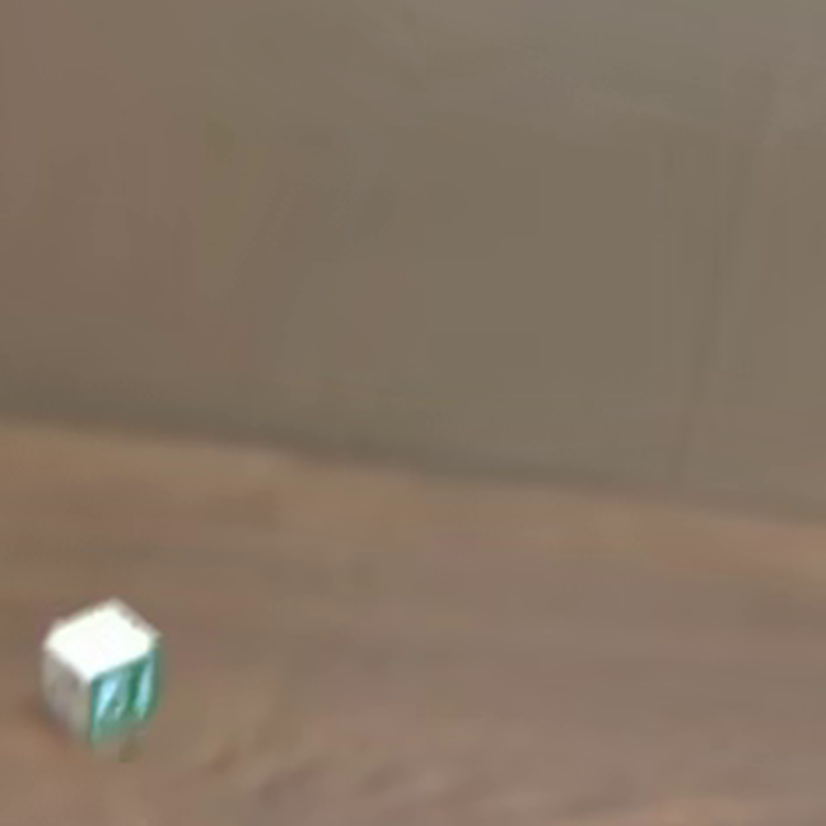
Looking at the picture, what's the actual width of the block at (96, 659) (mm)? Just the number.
40
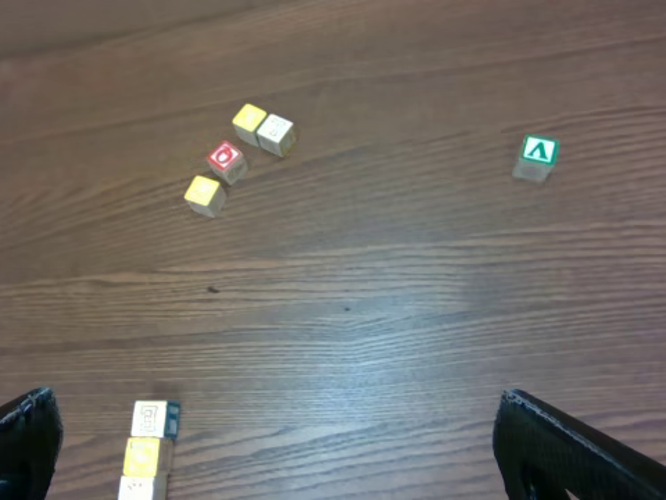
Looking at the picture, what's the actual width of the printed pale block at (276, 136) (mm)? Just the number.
39
